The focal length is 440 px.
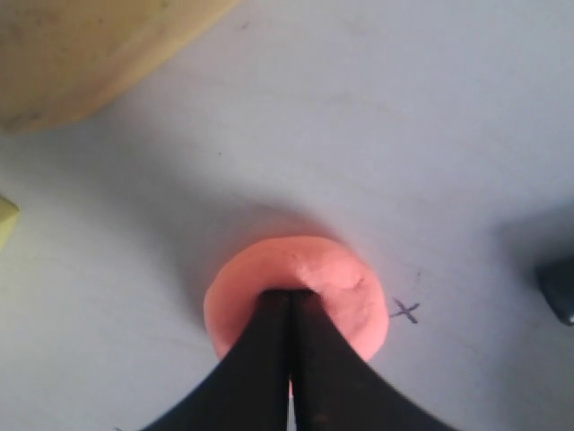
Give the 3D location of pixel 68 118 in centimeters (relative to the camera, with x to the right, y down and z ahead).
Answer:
(-5.2, -1.9, 10.7)

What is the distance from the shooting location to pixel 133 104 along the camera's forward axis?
0.110 meters

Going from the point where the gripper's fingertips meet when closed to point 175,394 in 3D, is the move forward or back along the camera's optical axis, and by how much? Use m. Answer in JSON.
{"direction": "forward", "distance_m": 0.021}

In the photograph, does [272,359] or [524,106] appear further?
[524,106]

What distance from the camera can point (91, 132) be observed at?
0.113 meters

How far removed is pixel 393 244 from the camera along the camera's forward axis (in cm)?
11.8

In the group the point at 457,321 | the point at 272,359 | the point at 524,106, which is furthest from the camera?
the point at 457,321

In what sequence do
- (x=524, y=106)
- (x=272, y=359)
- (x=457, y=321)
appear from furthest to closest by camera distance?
(x=457, y=321)
(x=524, y=106)
(x=272, y=359)

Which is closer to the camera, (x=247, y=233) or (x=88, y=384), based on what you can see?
(x=247, y=233)

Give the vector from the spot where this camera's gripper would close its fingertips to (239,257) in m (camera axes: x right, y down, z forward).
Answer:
(-0.014, -0.018, 0.001)

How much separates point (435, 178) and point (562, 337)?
60mm

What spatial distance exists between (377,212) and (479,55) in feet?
0.142

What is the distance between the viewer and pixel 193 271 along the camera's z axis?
0.125 meters

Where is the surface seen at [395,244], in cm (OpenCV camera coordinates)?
(2.9, 1.2, 11.8)

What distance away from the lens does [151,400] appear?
0.143m

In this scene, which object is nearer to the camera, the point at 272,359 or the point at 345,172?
the point at 272,359

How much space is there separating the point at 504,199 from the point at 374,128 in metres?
0.037

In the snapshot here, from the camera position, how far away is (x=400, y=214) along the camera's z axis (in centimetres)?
11.4

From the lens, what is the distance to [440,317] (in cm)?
12.4

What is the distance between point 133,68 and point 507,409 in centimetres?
14.0

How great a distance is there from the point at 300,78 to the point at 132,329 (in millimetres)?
89

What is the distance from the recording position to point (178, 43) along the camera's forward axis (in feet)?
0.337

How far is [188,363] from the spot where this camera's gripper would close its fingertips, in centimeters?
3.9

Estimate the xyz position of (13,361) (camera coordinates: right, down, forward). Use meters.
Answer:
(-0.086, 0.052, 0.142)

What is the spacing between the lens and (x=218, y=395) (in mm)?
69

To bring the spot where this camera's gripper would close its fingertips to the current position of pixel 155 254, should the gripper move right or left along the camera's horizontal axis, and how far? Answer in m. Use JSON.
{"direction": "left", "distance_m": 0.038}
